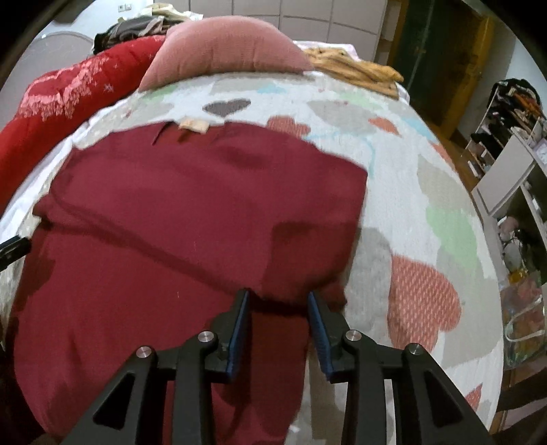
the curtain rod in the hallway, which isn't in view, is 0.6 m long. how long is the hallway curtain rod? 0.6 m
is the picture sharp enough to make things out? yes, it's reasonably clear, though the corners are darkened.
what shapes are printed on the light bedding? hearts in muted colours
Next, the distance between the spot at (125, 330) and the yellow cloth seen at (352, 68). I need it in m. 0.664
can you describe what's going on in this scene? a dark red garment is spread out on a bed with heart-print bedding, and black gripper fingers reach in from the bottom edge. there are pillows and some folded fabric at the far end, and a cluttered shelf unit stands off to the right.
